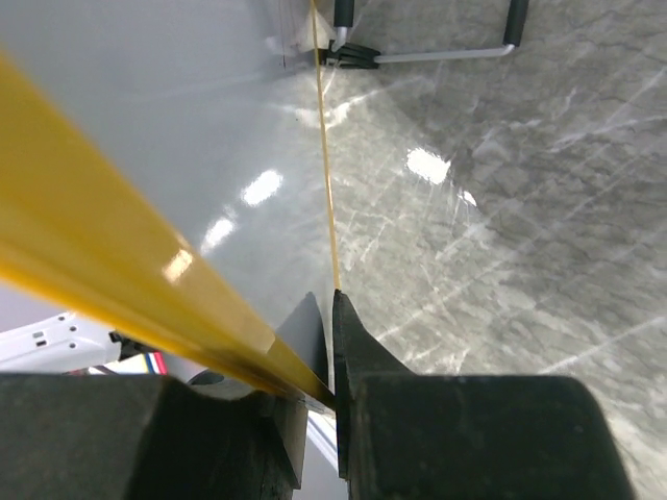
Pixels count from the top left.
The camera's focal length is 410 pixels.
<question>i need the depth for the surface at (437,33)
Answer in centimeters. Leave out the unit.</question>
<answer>27.7</answer>
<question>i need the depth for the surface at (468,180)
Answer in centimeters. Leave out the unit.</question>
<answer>28.5</answer>
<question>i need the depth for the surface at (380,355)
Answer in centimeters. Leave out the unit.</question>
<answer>8.5</answer>
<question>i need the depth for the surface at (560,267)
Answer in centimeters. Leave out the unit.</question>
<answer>25.3</answer>
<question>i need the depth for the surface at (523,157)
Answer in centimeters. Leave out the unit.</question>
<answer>25.5</answer>
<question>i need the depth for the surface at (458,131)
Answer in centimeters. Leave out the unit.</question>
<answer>28.2</answer>
